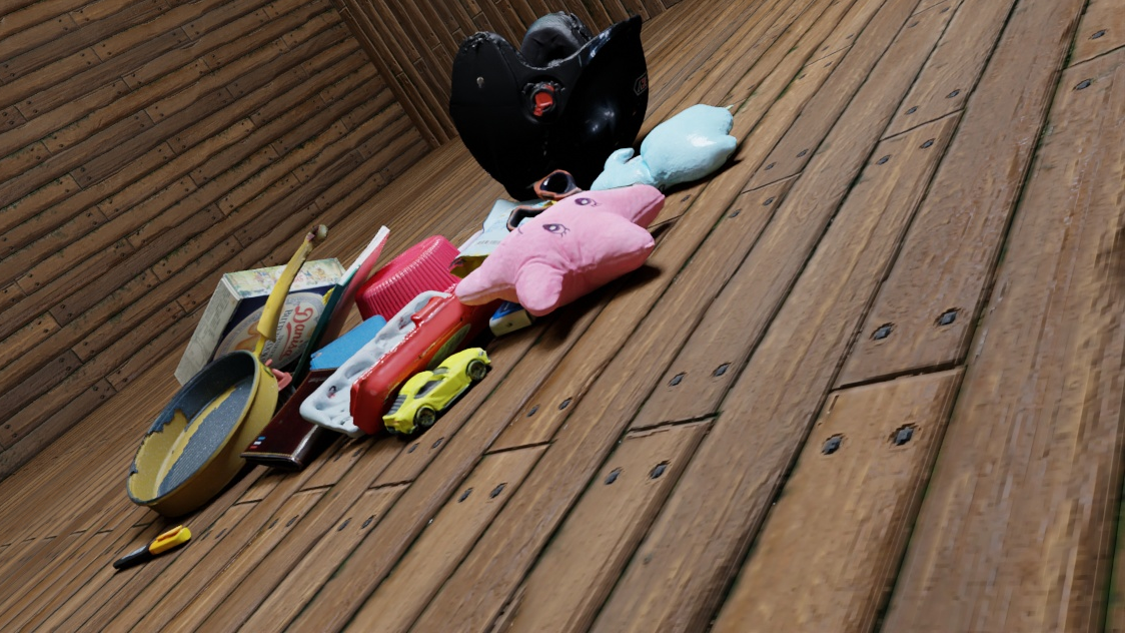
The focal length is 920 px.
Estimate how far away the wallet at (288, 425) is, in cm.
89.6
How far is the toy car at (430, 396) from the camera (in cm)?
75.6
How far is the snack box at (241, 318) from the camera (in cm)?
116.6
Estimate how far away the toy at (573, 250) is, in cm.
78.2
